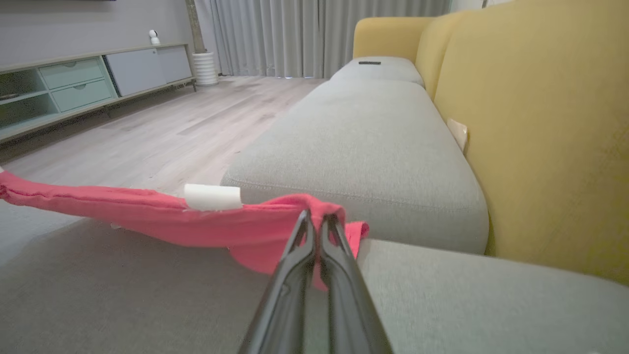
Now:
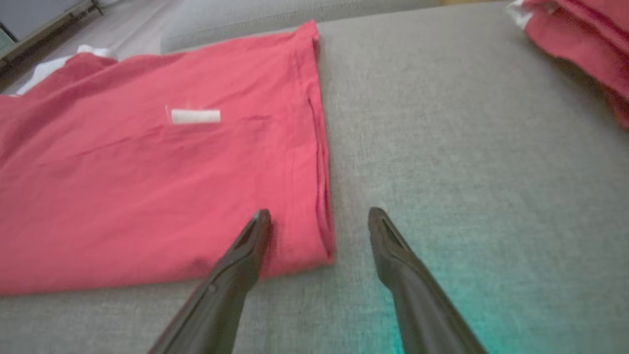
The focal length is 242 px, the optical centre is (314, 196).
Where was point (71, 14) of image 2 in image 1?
[171, 85]
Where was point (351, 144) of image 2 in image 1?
out of view
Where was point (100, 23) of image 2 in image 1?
[191, 97]
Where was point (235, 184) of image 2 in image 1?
out of view
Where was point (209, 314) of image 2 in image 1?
on the gripper
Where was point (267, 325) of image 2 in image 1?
out of view
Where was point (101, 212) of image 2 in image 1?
out of view
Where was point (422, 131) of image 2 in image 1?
out of view
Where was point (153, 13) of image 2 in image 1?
[235, 103]
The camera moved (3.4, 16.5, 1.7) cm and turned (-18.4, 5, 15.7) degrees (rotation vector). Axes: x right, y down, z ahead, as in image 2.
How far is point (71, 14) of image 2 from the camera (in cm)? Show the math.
In image 1: (171, 85)
Lens distortion: too large to triangulate
Estimated depth ≈ 194.5 cm
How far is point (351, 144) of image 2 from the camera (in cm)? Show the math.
In image 1: out of view, so can't triangulate
Estimated depth ≈ 13.3 cm
